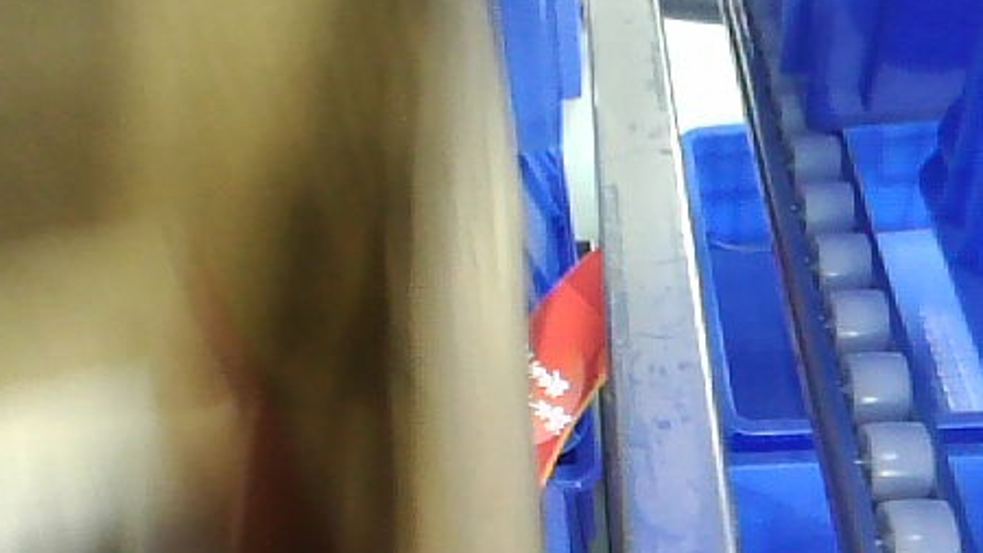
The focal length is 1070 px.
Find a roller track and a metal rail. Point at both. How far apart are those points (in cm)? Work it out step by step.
Roller track: pixel (887, 403), depth ≈ 40.3 cm
Metal rail: pixel (658, 468), depth ≈ 35.8 cm
Offset across the image ≈ 9.5 cm
Depth offset = 40.3 - 35.8 = 4.5 cm
Total distance = √(offset across the image² + depth offset²) = √(9.5² + 4.5²) = 10.5 cm
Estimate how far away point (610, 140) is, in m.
0.465
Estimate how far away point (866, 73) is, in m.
0.492
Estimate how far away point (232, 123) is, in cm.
33.5
